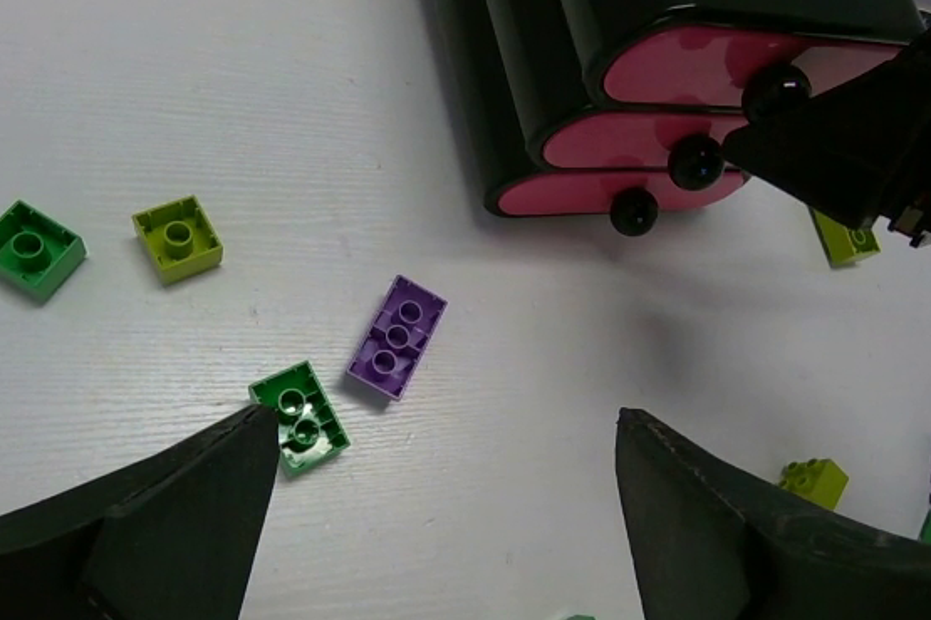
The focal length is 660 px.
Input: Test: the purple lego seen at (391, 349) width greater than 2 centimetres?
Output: yep
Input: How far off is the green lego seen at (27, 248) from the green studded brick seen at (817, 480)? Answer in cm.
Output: approximately 46.0 centimetres
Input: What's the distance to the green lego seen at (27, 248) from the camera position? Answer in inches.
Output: approximately 12.0 inches
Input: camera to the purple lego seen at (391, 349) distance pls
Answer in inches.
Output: approximately 13.8 inches
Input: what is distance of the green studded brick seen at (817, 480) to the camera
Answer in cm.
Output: approximately 41.3 centimetres
